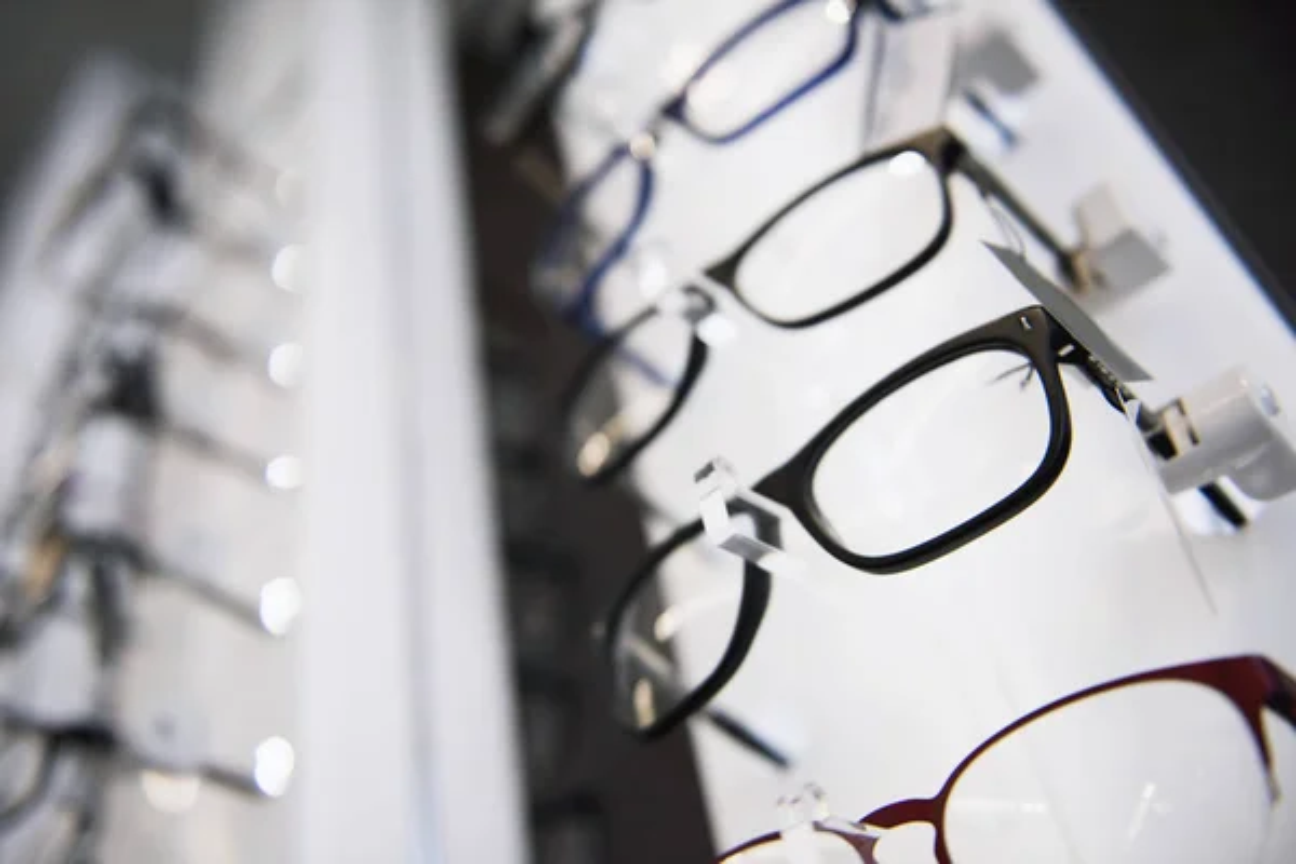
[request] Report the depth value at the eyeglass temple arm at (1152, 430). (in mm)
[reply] 276 millimetres
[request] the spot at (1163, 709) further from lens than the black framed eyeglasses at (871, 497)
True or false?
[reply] false
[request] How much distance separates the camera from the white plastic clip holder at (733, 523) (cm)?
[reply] 29.5 centimetres
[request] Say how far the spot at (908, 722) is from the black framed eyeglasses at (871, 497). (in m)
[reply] 0.048 metres
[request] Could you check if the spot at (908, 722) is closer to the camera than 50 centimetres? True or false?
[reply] true
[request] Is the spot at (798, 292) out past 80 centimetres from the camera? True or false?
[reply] false
